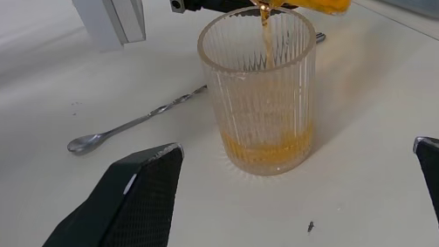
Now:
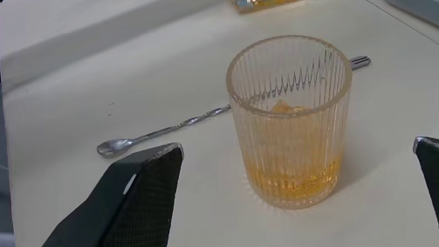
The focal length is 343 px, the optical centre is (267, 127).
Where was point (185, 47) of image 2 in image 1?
[143, 42]
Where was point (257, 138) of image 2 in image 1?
[234, 103]
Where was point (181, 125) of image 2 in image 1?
[151, 114]
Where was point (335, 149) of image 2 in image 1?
[307, 108]
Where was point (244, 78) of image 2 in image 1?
[213, 52]
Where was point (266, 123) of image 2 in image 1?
[242, 85]
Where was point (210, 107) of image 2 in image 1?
[177, 96]
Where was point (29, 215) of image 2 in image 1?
[2, 221]
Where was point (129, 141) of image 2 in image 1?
[99, 136]
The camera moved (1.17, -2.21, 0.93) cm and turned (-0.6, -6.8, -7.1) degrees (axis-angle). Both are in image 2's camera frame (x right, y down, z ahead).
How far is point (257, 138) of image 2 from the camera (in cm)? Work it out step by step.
Same point in image 1: (234, 103)
Lens distortion: small
Corrected for the turn = (234, 103) rotated by (0.6, 6.8, 7.1) degrees = (278, 98)
Shift in y = 98 - 138 = -40 px
Pixels from centre = 98 - 127 = -29 px
Depth = (focal length * move down - pixels from centre * move ahead) / shift = (343 * (-2.21) - (-29) * 0.93) / (-40) = (-758.03 - (-26.97)) / (-40) = -731.06 / (-40) = 18.3 cm
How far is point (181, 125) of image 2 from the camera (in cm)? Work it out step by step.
Same point in image 1: (151, 114)
Lens distortion: small
Corrected for the turn = (151, 114) rotated by (0.6, 6.8, 7.1) degrees = (197, 100)
Shift in y = 100 - 125 = -25 px
Pixels from centre = 100 - 127 = -27 px
Depth = (focal length * move down - pixels from centre * move ahead) / shift = (343 * (-2.21) - (-27) * 0.93) / (-25) = (-758.03 - (-25.11)) / (-25) = -732.92 / (-25) = 29.3 cm
